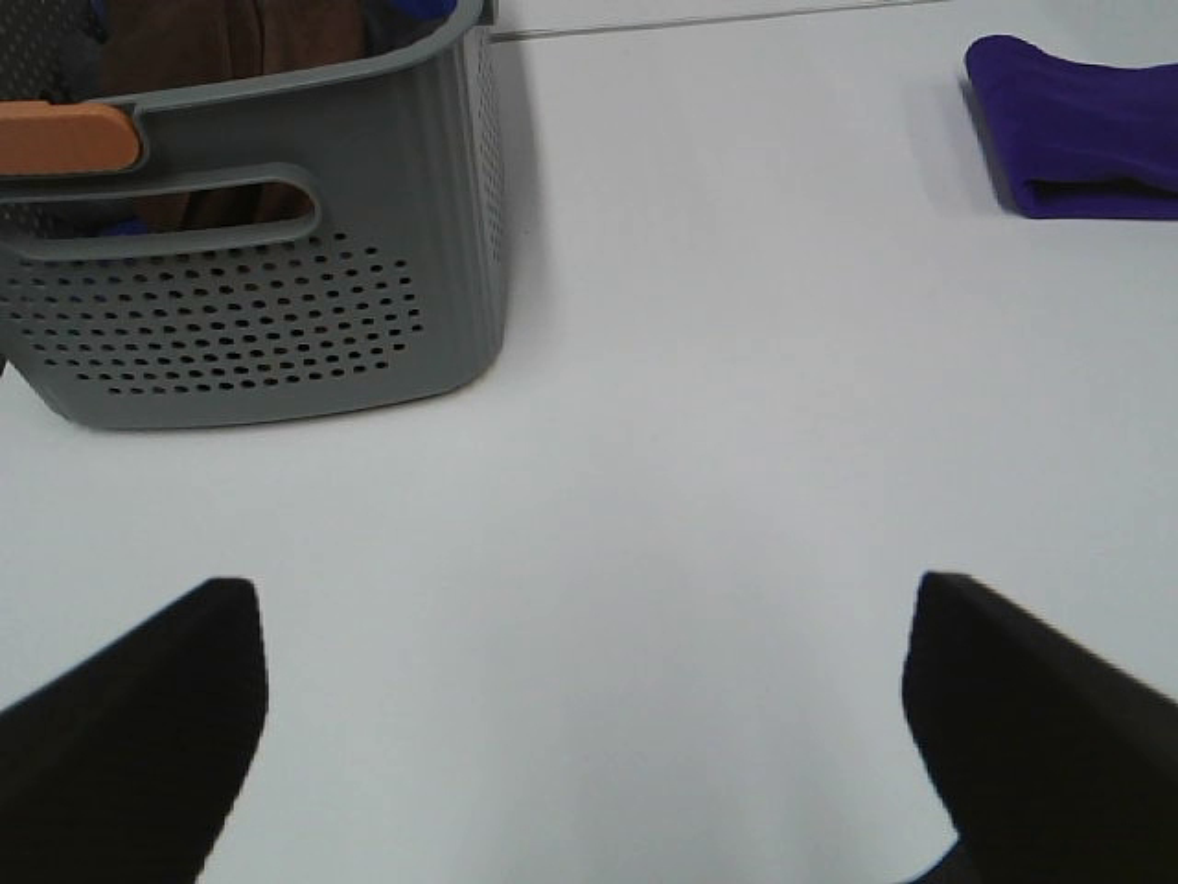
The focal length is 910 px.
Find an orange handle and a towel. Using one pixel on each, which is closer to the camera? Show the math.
Orange handle: pixel (46, 139), depth ≈ 29.7 cm
Towel: pixel (1086, 133), depth ≈ 54.9 cm
Comparison: 29.7 < 54.9
Closer: orange handle
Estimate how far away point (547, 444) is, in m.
0.439
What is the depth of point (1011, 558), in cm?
39.7
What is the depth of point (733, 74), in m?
0.636
